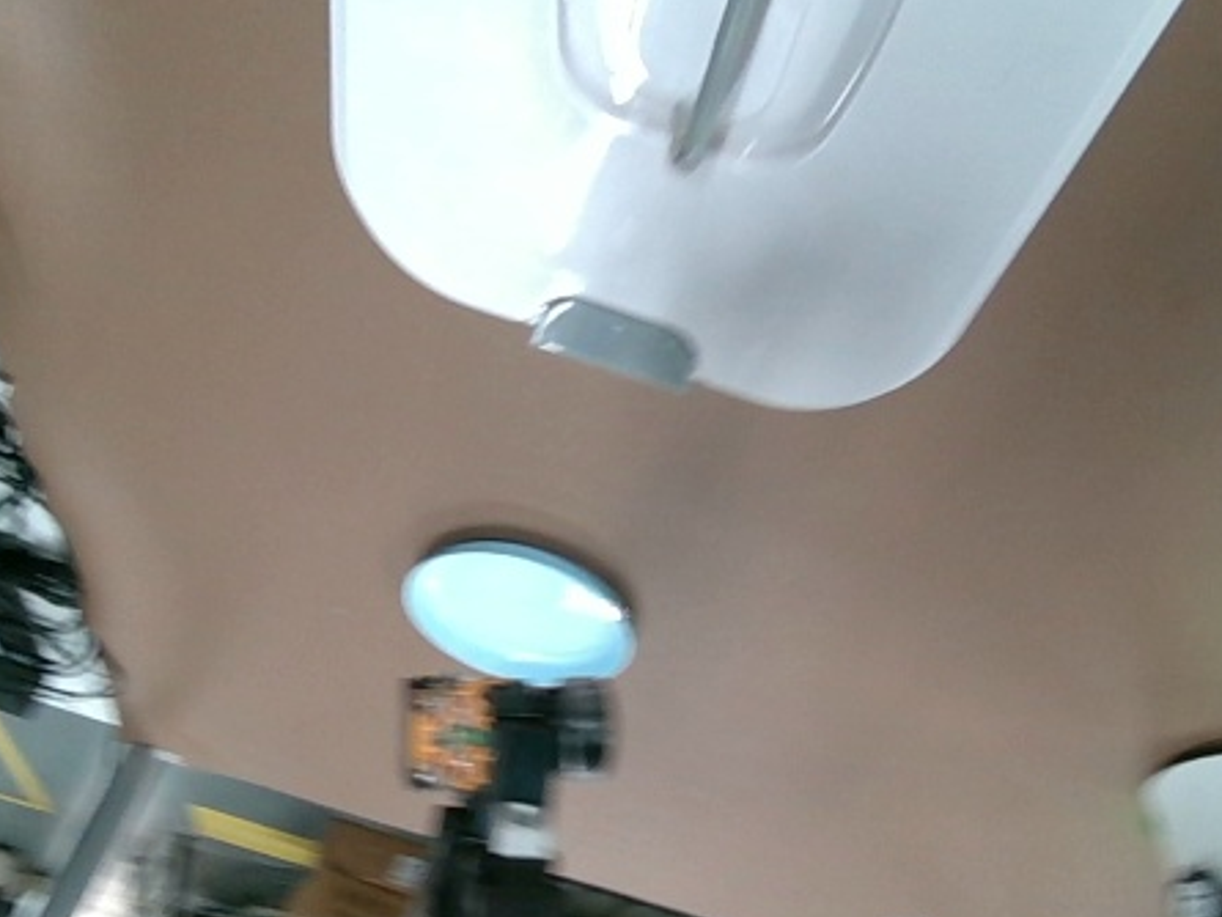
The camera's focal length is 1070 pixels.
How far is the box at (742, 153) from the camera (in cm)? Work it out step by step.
True span ≈ 25.3 cm
Edges: (336, 153), (1080, 153)
Span in pixels = 1080 − 336 = 744 px
Distance = focal length × true span ÷ span in pixels = 1070 × 25.3 ÷ 744 = 36.4 cm
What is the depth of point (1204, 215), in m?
0.490
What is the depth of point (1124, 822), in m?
0.958
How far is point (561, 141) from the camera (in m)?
0.359
